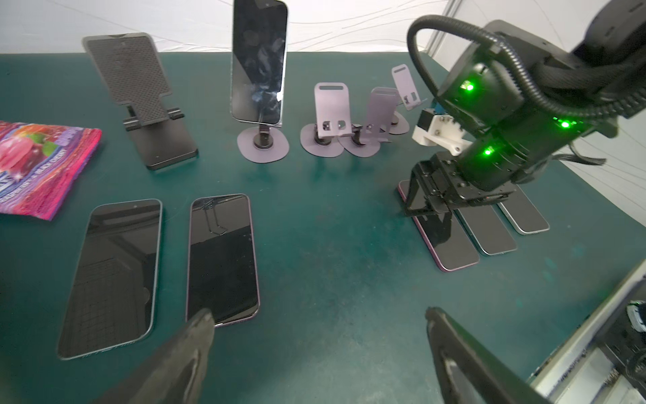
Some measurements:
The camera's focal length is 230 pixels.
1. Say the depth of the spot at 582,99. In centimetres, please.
The spot at 582,99 sits about 17.5 centimetres away.
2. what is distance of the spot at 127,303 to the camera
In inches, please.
I'd say 8.8 inches.
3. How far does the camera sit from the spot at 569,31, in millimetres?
524 millimetres or so.
